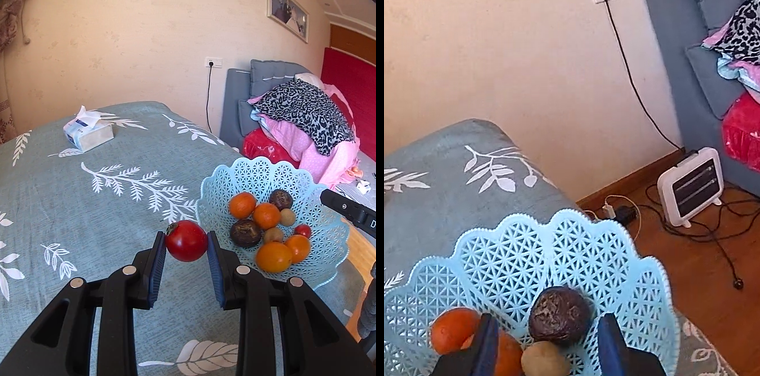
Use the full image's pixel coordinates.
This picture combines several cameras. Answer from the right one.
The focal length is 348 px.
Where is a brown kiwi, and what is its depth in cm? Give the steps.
Location: (545, 363)
Edge pixels: (521, 364), (569, 364)
Size in the image = 569 - 521 = 48 px
True size ~ 2.6 cm
Depth = focal length * true size / size in the image = 348 * 2.6 / 48 = 18.9 cm
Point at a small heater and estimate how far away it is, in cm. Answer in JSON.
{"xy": [690, 186], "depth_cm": 123.8}
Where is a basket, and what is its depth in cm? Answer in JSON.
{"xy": [549, 252], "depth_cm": 23.5}
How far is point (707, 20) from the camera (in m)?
1.124
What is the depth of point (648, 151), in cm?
155.5
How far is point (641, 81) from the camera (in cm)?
137.8
